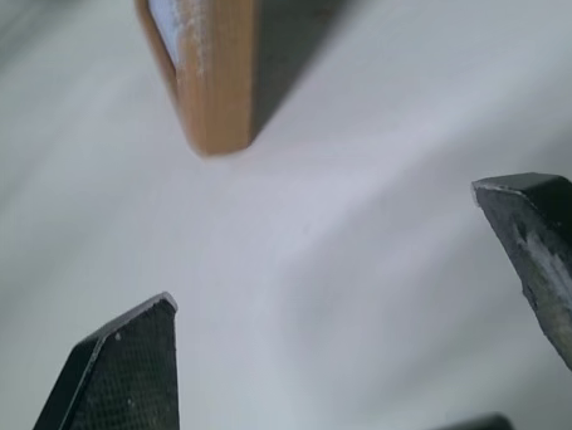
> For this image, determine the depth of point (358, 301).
Looks like 15.4 centimeters.
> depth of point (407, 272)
Roughly 15.5 centimeters.
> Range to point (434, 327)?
That's 14.4 centimeters.
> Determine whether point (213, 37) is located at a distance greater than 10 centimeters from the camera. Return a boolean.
true
